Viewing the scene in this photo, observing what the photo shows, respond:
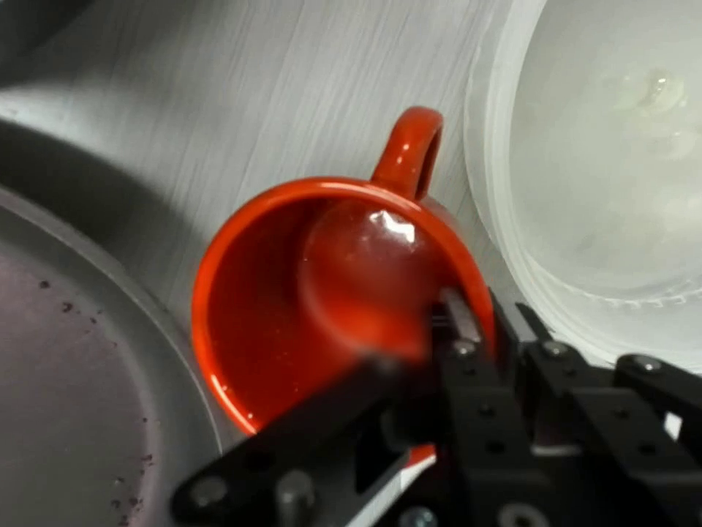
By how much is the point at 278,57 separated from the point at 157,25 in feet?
0.16

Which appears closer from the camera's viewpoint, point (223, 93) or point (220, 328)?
point (220, 328)

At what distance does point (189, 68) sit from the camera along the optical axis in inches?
9.14

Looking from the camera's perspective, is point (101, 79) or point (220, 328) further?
point (101, 79)

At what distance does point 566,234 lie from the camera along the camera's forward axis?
11.70 inches

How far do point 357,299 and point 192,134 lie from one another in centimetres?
10.5

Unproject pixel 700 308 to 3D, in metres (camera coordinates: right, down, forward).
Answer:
(0.218, 0.028, 0.325)

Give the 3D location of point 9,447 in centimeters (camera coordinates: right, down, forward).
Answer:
(-15.8, 8.5, 25.6)

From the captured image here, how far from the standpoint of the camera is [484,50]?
0.24 m

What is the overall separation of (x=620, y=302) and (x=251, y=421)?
0.24 m

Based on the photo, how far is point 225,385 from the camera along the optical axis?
170 mm

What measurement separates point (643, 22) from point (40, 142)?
0.29 meters

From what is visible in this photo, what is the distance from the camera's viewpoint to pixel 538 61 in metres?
0.26

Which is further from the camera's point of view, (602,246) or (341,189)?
(602,246)

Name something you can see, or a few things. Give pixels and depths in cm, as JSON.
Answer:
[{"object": "mug", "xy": [316, 293], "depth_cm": 21.1}]

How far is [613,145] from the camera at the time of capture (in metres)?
0.29

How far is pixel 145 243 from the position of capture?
250 millimetres

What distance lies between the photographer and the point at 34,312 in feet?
0.80
